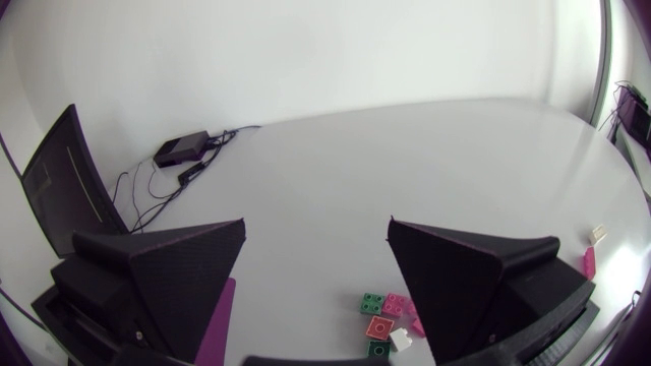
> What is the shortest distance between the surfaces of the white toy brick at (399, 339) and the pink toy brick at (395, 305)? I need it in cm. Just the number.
2.6
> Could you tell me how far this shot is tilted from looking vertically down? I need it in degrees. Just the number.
46
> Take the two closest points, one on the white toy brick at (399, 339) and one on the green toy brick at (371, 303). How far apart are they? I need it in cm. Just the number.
4.0
